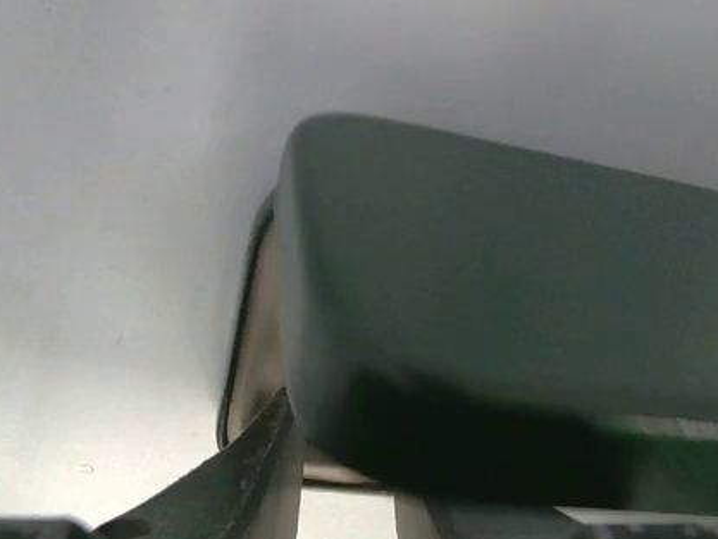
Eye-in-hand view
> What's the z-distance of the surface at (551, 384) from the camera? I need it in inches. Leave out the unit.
2.8
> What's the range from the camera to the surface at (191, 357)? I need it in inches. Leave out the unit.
5.7
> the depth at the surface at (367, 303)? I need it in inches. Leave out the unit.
3.0
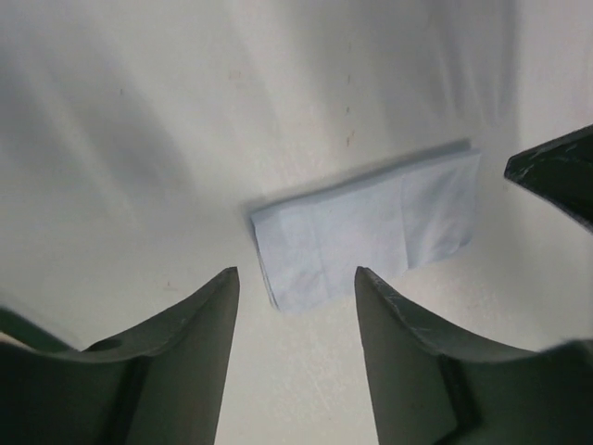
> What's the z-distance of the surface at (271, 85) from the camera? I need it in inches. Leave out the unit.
6.7
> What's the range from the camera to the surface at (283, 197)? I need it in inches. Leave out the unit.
7.4
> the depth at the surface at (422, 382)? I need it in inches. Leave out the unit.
2.7
